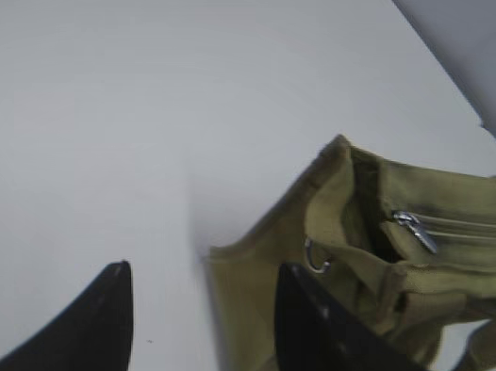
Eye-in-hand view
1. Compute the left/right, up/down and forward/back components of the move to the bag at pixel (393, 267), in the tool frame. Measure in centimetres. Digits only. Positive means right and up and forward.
(+10.1, -5.9, +11.3)
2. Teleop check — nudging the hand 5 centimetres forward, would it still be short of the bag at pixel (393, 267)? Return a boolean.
true
